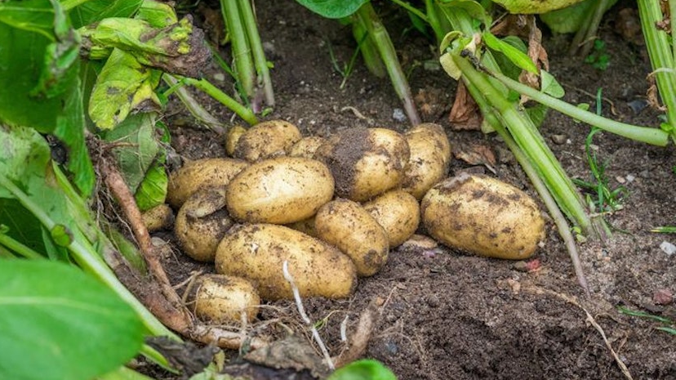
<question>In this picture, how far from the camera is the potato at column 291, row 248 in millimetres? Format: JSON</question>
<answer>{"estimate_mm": 929}</answer>
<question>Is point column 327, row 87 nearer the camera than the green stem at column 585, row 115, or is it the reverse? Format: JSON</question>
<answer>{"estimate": "green stem at column 585, row 115"}</answer>
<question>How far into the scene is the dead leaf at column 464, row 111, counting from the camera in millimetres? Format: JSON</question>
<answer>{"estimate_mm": 1072}</answer>
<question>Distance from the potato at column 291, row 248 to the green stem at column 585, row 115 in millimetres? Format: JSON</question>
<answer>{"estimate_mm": 236}</answer>
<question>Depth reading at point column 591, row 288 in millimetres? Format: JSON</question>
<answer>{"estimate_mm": 959}</answer>
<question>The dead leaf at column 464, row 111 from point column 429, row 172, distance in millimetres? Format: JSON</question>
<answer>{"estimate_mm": 83}</answer>
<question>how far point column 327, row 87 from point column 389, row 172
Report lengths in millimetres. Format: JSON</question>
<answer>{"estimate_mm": 191}</answer>
